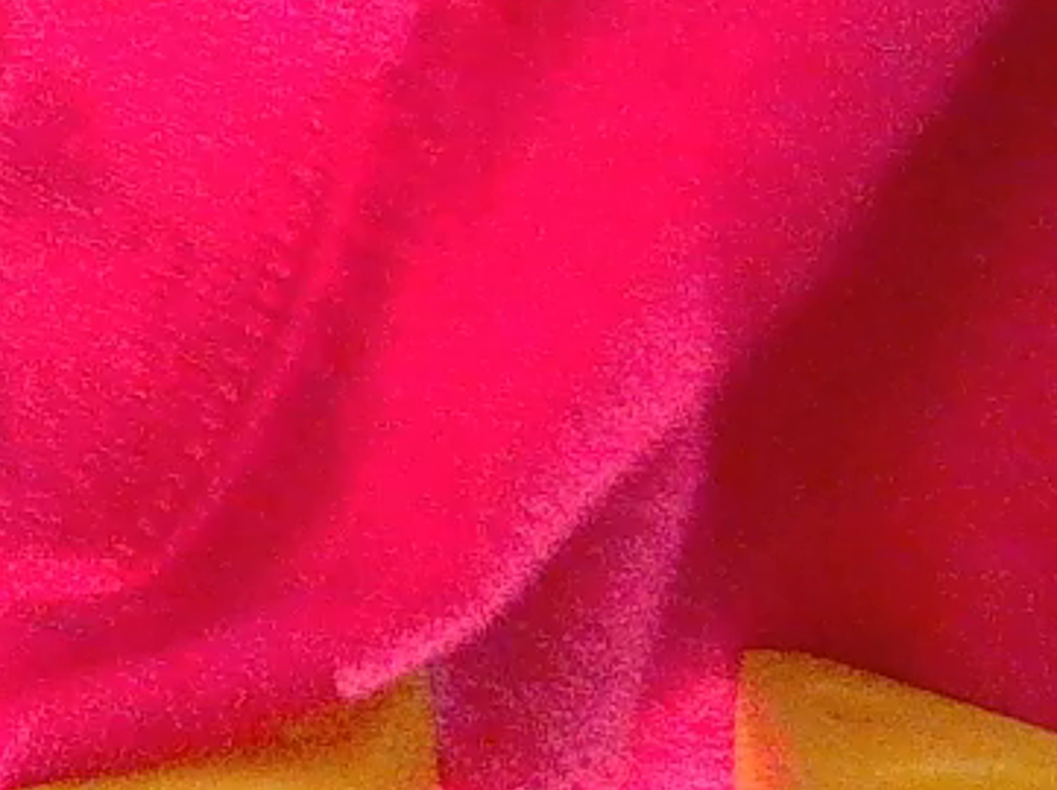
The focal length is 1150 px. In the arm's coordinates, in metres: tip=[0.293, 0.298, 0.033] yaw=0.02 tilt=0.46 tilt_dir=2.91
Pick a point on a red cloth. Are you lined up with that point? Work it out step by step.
Red cloth: at (548, 144)
Where the gripper would land: (587, 711)
Offset right in the image ≈ -0.002 m
Offset up in the image ≈ 0.047 m
Image right, in the arm's axes = (cos(yaw), sin(yaw)) = (cos(0.02), sin(0.02)) = (1.000, 0.020)
Image up, in the arm's axes = (-sin(yaw), cos(yaw)) = (-0.020, 1.000)
Move = offset right * image right + offset up * image up = -0.002 * (1.000, 0.020) + 0.047 * (-0.020, 1.000) = (-0.003, 0.047) m
Target = tip + move = (0.293, 0.298) + (-0.003, 0.047) = (0.290, 0.345) m
Length of the move = sqrt((-0.003)^2 + 0.047^2) = 0.047 m
Lined up (within 0.02 m)? 0.047 >= 0.02, so no
